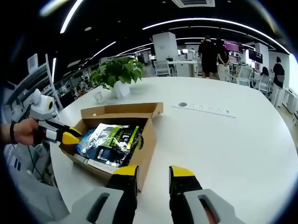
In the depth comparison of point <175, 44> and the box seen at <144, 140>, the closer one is the box seen at <144, 140>.
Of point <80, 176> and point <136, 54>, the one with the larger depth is point <136, 54>.
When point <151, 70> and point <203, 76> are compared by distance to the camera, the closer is point <203, 76>.
